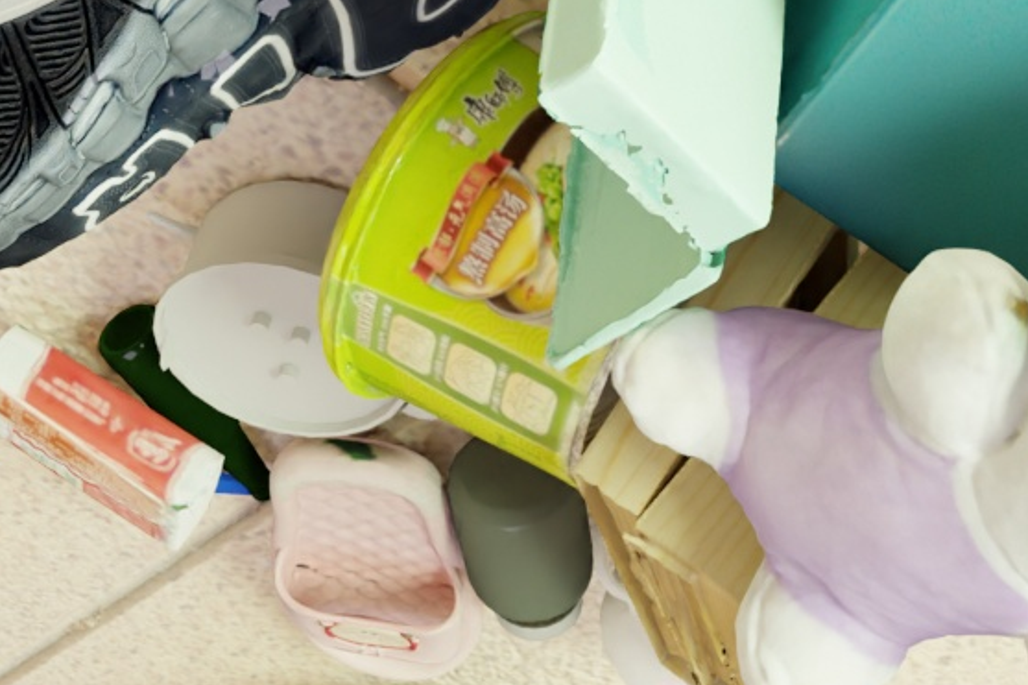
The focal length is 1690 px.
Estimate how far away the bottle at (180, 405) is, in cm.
77.6
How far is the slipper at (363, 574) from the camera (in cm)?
81.9
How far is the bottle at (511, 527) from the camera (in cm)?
77.4
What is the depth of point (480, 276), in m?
0.51
